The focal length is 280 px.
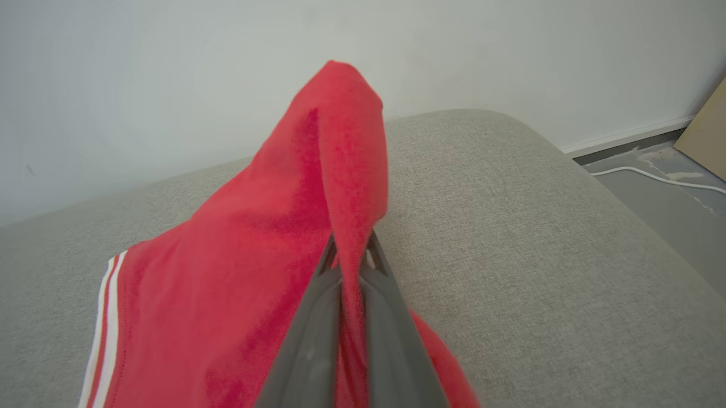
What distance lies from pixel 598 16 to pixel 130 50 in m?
0.56

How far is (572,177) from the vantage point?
19.2 cm

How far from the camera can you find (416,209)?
189mm

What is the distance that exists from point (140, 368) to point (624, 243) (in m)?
0.28

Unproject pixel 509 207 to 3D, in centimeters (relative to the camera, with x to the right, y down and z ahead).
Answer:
(9.5, -1.1, 18.0)

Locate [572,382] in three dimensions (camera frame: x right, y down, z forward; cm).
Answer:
(9.1, 6.9, 11.8)

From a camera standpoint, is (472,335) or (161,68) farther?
(161,68)

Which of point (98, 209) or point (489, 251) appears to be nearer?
point (489, 251)

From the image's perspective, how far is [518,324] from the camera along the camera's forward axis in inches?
5.35

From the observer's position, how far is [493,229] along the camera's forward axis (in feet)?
0.56

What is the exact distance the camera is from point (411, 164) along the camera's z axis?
0.22 metres

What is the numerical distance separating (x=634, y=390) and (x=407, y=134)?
0.703 feet

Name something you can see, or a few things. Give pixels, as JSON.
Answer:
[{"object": "white cable", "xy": [652, 175]}]

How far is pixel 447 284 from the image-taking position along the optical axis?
6.04 inches

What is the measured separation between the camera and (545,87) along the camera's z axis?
399 millimetres

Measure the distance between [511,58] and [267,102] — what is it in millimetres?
327

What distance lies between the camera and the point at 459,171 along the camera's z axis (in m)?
0.21
